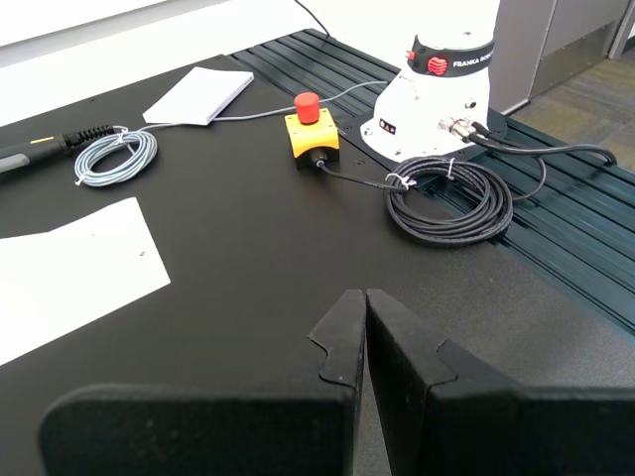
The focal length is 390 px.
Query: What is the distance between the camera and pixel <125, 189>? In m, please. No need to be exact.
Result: 0.61 metres
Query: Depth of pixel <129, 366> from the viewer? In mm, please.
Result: 395 millimetres
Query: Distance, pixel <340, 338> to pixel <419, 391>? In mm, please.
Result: 18 millimetres
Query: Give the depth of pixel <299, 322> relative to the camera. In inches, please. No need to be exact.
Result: 16 inches
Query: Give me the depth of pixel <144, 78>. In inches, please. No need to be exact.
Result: 37 inches
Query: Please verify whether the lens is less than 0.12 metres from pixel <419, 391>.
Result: Yes
